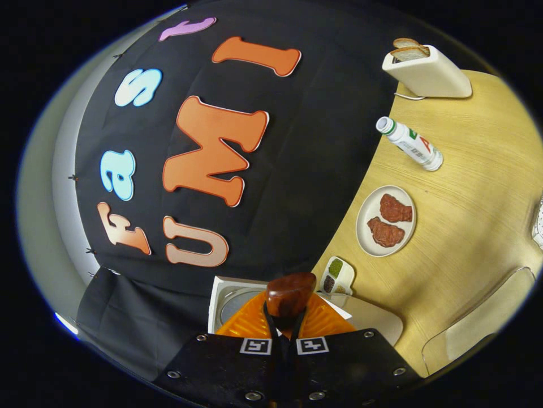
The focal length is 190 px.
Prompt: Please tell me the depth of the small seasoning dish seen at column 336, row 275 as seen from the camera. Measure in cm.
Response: It's roughly 56.5 cm from the lens.

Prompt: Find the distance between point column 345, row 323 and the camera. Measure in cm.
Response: Depth: 7.6 cm.

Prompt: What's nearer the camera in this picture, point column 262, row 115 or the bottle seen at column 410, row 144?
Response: the bottle seen at column 410, row 144

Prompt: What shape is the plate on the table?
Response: The plate is round.

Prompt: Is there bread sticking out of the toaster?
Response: Yes, bread is sticking out of the top of the toaster.

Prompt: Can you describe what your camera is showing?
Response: My gripper is holding a glossy reddish-brown object near a pale wooden table with a white toaster, a bottle and a plate of brownish-red pieces that look like meat, beside a black cloth backdrop with colourful letters.

